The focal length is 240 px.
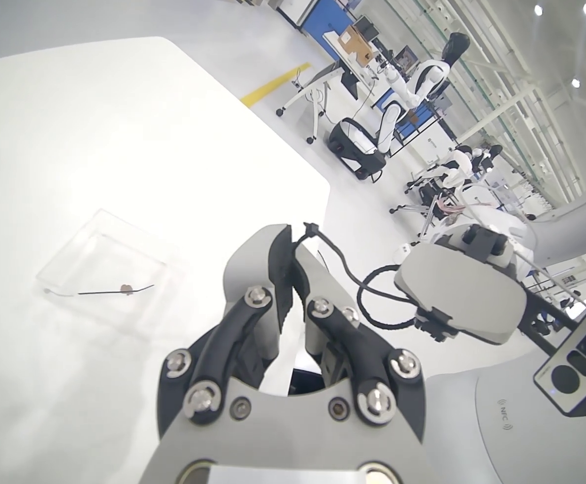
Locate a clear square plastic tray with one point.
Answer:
(103, 258)

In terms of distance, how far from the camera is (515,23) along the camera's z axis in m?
3.480

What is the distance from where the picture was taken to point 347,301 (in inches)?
3.79

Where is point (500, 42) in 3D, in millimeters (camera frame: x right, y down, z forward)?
(3834, -3690, 3907)

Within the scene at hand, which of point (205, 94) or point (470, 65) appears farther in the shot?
point (470, 65)

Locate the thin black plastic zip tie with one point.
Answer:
[109, 292]

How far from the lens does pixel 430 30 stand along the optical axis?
424.4 cm

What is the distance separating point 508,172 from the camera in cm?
462.3

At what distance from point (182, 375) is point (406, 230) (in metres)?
3.253

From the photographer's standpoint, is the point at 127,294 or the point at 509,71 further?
the point at 509,71

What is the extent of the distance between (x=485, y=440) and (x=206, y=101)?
794 mm

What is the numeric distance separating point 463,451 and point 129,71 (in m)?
0.831

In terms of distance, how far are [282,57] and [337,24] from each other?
9.172 feet

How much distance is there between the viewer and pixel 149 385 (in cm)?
22.9

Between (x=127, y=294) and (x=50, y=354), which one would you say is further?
(x=127, y=294)

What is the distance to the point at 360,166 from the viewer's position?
2.737m

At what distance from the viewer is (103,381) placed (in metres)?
0.207

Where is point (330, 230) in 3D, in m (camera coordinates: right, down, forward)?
(0.305, -0.091, 1.935)

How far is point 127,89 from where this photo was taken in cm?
39.9
